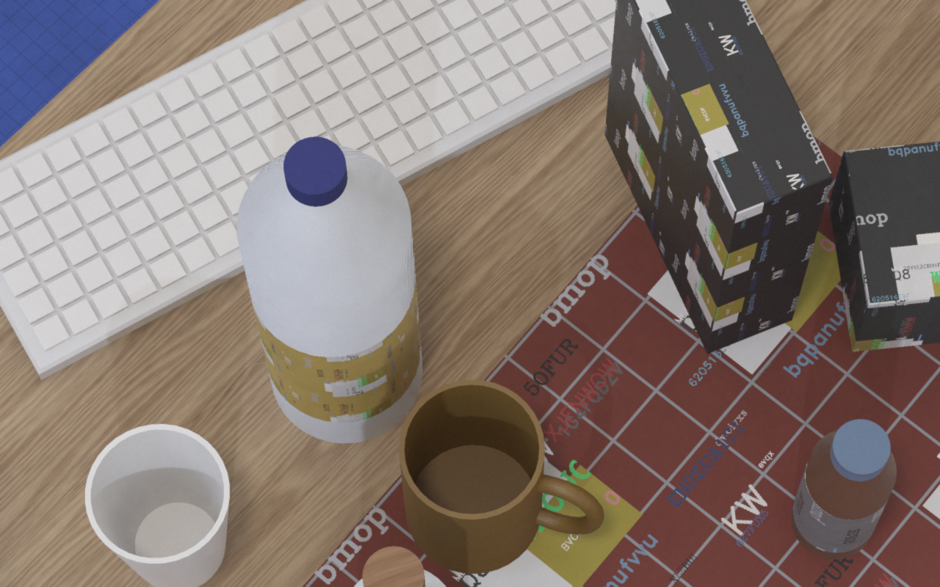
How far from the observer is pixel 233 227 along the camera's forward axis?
1.701m

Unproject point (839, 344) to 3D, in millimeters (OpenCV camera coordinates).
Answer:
(213, 30, 1690)

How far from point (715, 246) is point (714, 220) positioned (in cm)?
2.6

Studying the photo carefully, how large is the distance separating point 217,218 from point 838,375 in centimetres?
37.1

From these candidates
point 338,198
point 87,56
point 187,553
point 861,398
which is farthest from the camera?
point 87,56

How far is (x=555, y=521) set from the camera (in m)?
1.623

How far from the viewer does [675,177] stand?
1589 mm

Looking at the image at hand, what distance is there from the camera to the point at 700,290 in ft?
5.371

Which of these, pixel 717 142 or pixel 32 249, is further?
pixel 32 249

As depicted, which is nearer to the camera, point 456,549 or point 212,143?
point 456,549

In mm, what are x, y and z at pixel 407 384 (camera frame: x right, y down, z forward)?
(-35, 51, 1635)

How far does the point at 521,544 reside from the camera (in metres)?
1.627

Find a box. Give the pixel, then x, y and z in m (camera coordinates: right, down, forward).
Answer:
(715, 161), at (0.125, -0.068, 1.490)

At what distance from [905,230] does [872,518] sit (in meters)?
0.166

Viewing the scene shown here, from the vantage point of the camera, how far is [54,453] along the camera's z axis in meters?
1.672

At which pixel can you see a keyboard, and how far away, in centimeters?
[219,117], 172.4 centimeters

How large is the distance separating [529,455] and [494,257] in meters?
0.145

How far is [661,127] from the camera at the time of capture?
1.574 m

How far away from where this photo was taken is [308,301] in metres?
1.453
